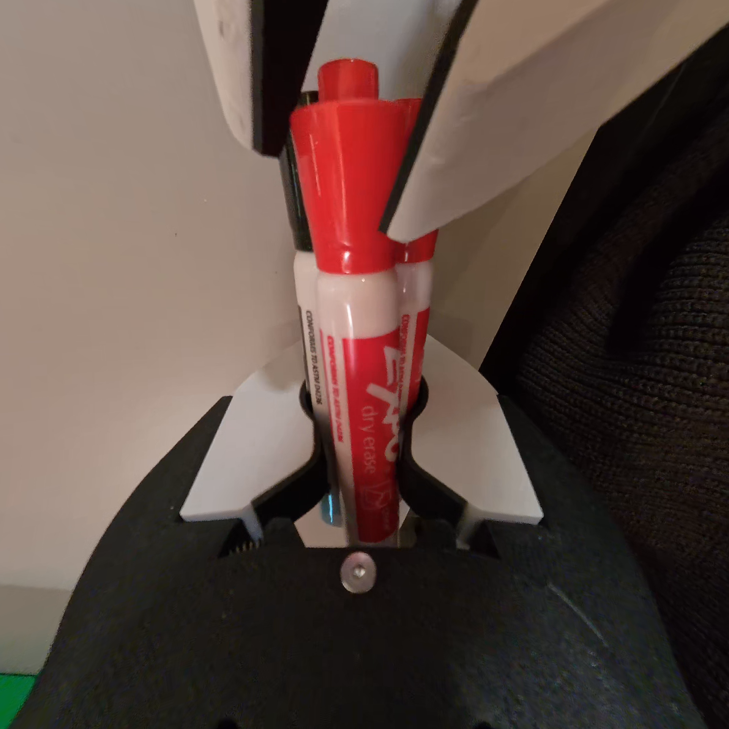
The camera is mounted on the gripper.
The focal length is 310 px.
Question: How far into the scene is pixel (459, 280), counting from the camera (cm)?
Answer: 14.8 cm

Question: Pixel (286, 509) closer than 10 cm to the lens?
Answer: yes

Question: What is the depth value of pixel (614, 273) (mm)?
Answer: 162 mm

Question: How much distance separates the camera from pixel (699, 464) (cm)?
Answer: 13.8 cm

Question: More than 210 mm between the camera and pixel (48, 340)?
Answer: no

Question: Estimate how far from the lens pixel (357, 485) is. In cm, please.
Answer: 7.8 cm

